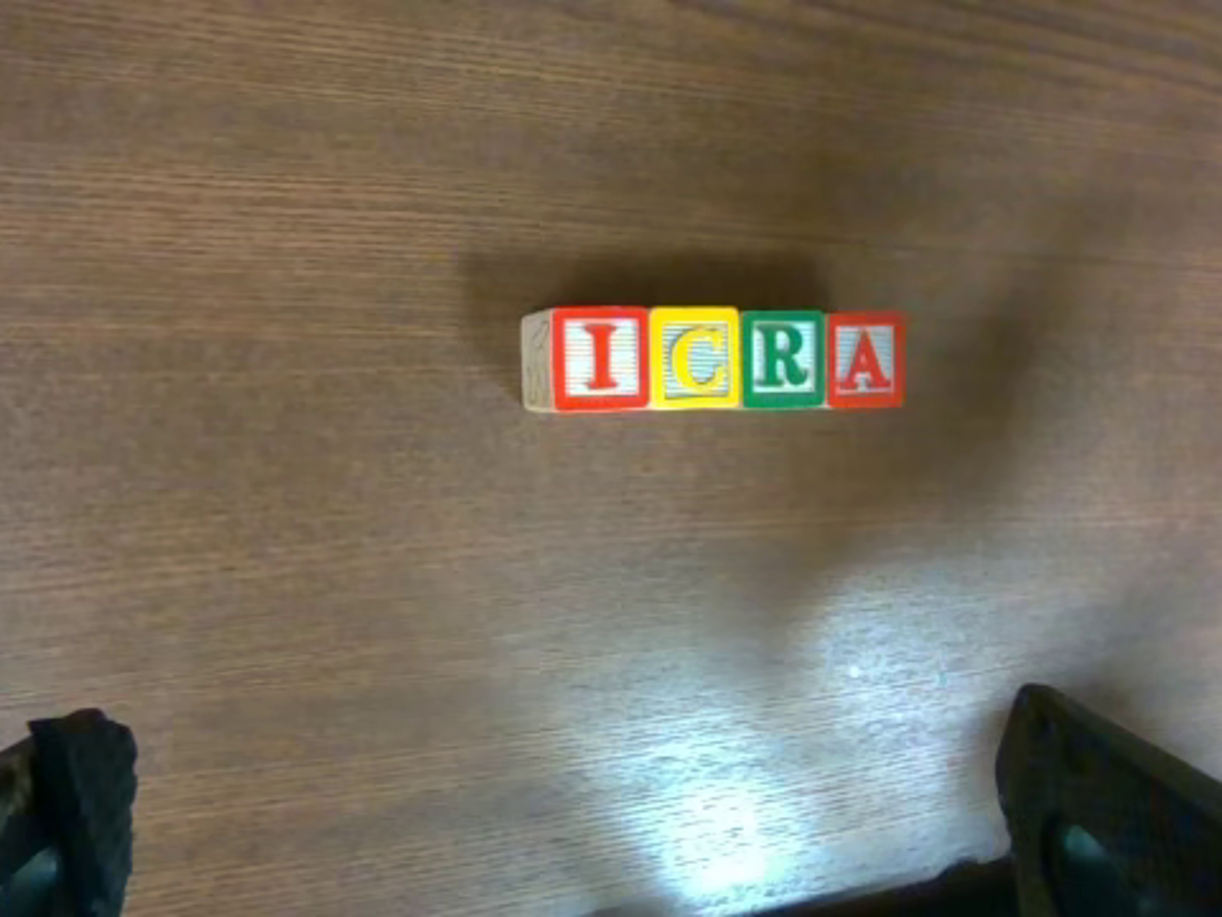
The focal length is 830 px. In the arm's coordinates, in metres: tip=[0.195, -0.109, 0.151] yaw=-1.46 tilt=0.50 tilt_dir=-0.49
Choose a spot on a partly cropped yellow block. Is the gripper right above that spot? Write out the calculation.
Partly cropped yellow block: pixel (696, 347)
Where the gripper would land: (376, 544)
Error right in the image ~ 0.090 m
Error up in the image ~ 0.061 m
Image right, in the arm's axes = (cos(yaw), sin(yaw)) = (cos(-1.46), sin(-1.46)) = (0.111, -0.994)
Image up, in the arm's axes = (-sin(yaw), cos(yaw)) = (0.994, 0.111)
Move = error right * image right + error up * image up = 0.090 * (0.111, -0.994) + 0.061 * (0.994, 0.111) = (0.071, -0.083) m
Goal = tip + move = (0.195, -0.109) + (0.071, -0.083) = (0.266, -0.192) m
Distance to move = sqrt(0.071**2 + (-0.083)**2) = 0.109 m
Lined up (within 0.02 m)? 0.109 >= 0.02, so no
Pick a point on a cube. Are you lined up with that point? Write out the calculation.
Cube: pixel (864, 332)
Where the gripper would land: (376, 544)
Error right in the image ~ 0.152 m
Error up in the image ~ 0.069 m
Image right, in the arm's axes = (cos(yaw), sin(yaw)) = (cos(-1.46), sin(-1.46)) = (0.111, -0.994)
Image up, in the arm's axes = (-sin(yaw), cos(yaw)) = (0.994, 0.111)
Move = error right * image right + error up * image up = 0.152 * (0.111, -0.994) + 0.069 * (0.994, 0.111) = (0.085, -0.143) m
Goal = tip + move = (0.195, -0.109) + (0.085, -0.143) = (0.280, -0.252) m
Distance to move = sqrt(0.085**2 + (-0.143)**2) = 0.166 m
Lined up (within 0.02 m)? 0.166 >= 0.02, so no
